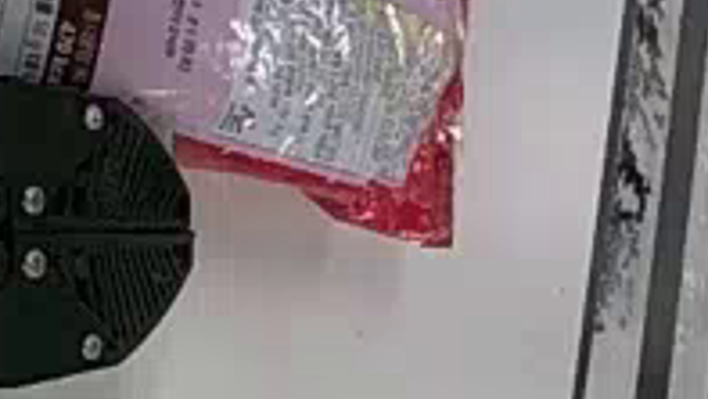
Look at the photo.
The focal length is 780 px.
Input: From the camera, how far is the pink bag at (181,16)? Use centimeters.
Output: Depth: 19.5 cm.
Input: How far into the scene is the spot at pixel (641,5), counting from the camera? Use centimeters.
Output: The depth is 248.6 cm.
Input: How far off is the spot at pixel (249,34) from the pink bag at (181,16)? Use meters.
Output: Approximately 0.020 m.
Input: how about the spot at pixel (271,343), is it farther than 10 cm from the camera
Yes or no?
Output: yes
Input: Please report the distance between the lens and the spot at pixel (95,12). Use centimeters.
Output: It's about 18.3 cm away.
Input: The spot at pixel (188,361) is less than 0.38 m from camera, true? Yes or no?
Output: yes
